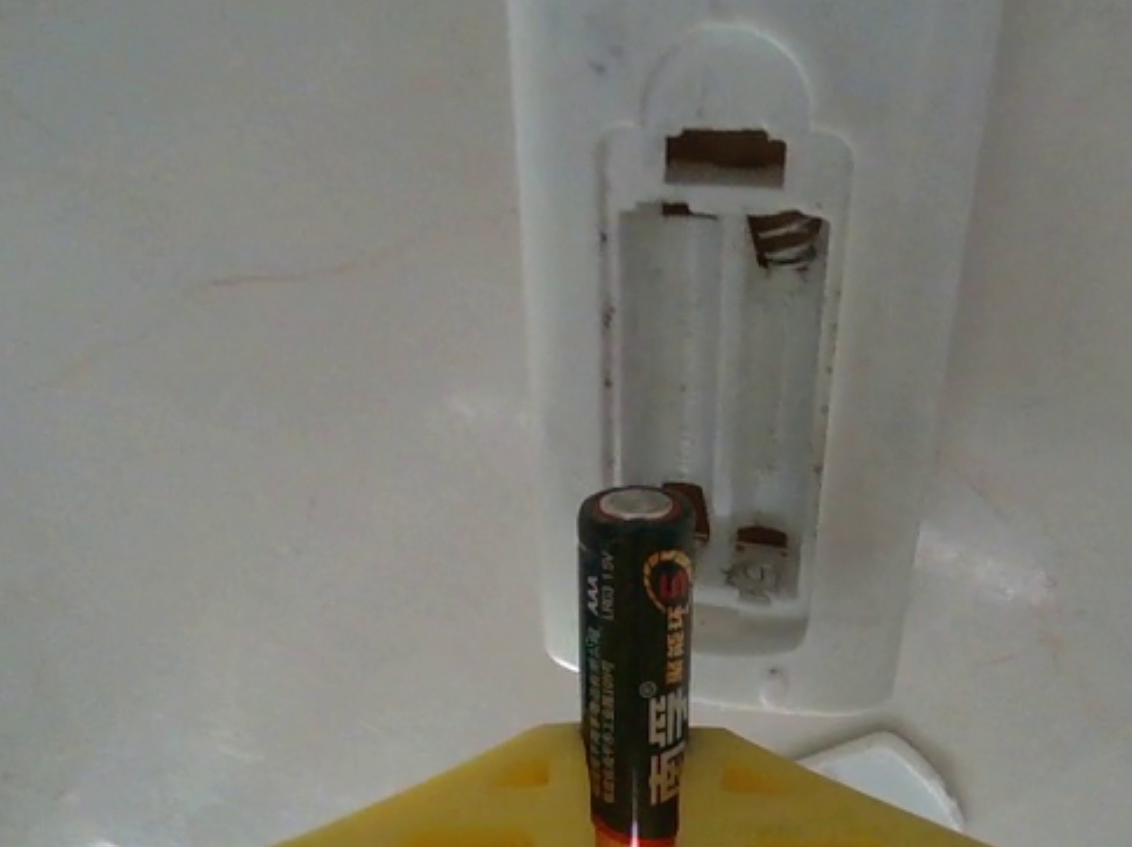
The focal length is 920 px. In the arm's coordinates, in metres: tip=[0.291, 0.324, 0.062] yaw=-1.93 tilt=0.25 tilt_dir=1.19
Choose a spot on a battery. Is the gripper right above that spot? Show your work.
Battery: at (633, 684)
Where the gripper would land: (689, 629)
Offset right in the picture ≈ 0.001 m
Offset up in the picture ≈ 0.020 m, ignoring height (the point only appears below the landing spot because of the viewpoint)
Picture right, in the arm's axes = (cos(yaw), sin(yaw)) = (cos(-1.93), sin(-1.93)) = (-0.352, -0.936)
Picture up, in the arm's axes = (-sin(yaw), cos(yaw)) = (0.936, -0.352)
Move = offset right * picture right + offset up * picture up = 0.001 * (-0.352, -0.936) + 0.020 * (0.936, -0.352) = (0.018, -0.008) m
Target = tip + move = (0.291, 0.324) + (0.018, -0.008) = (0.309, 0.316) m
Distance to move = sqrt(0.018^2 + (-0.008)^2) = 0.01970 m
Lined up (within 0.02 m)? 0.01970 < 0.02, so yes
